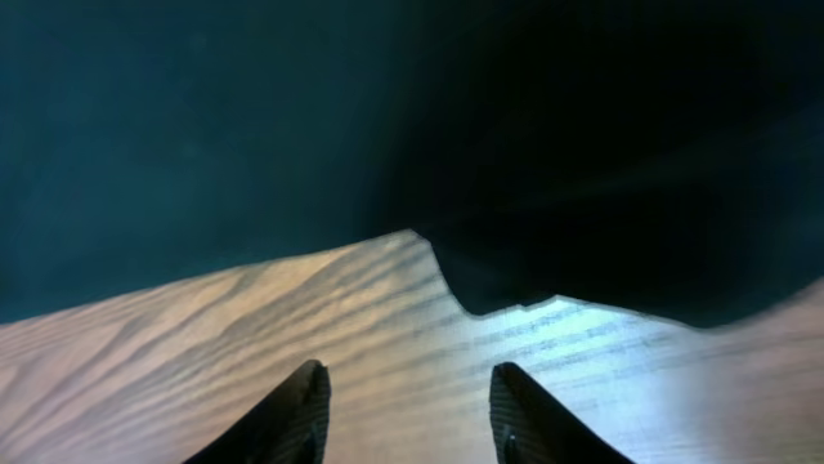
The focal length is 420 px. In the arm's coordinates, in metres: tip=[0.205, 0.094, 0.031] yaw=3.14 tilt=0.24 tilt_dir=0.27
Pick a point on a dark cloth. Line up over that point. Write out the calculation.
Dark cloth: pixel (582, 135)
Going straight down, the gripper lands at: (439, 277)
Error right in the picture ≈ 0.034 m
Error up in the picture ≈ 0.047 m
Picture right, in the arm's axes = (cos(yaw), sin(yaw)) = (cos(3.14), sin(3.14)) = (-1.000, 0.002)
Picture up, in the arm's axes = (-sin(yaw), cos(yaw)) = (-0.002, -1.000)
Move = error right · picture right + error up · picture up = 0.034 · (-1.000, 0.002) + 0.047 · (-0.002, -1.000) = (-0.034, -0.047) m
Target = tip + move = (0.205, 0.094) + (-0.034, -0.047) = (0.171, 0.047) m
Length of the move = √((-0.034)² + (-0.047)²) = 0.058 m
Lined up before moving (within 0.02 m)? 0.058 ≥ 0.02, so no
